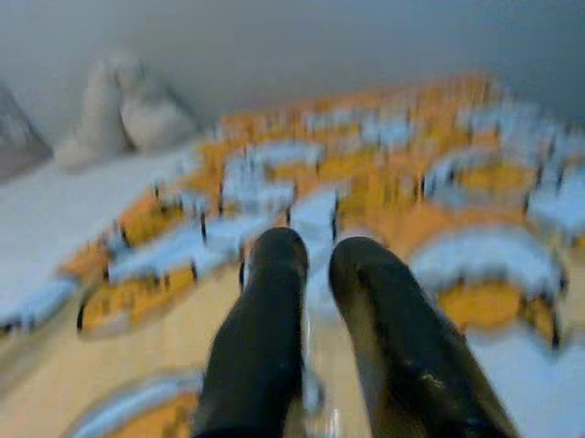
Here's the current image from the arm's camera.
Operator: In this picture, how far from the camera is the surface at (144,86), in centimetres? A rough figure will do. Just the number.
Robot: 112
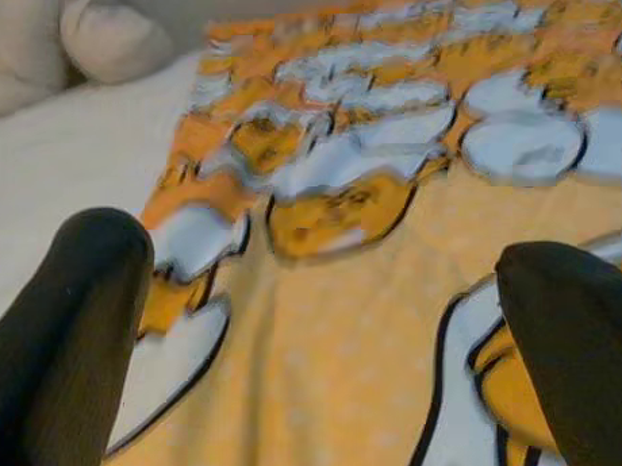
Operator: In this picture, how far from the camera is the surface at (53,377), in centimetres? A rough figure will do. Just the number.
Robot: 6
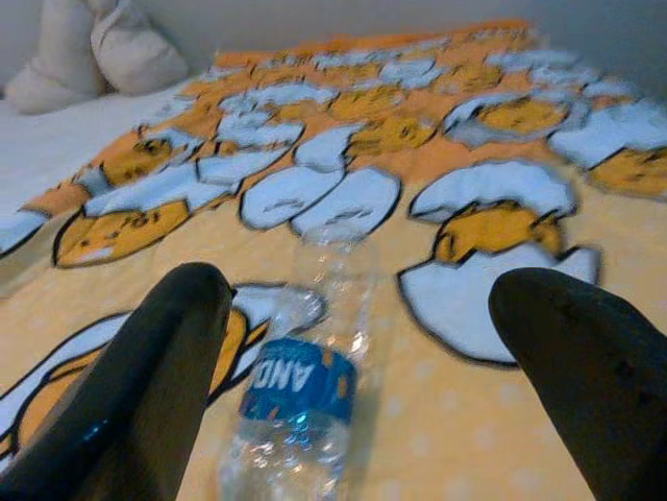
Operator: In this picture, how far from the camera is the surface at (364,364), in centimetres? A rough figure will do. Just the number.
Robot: 25
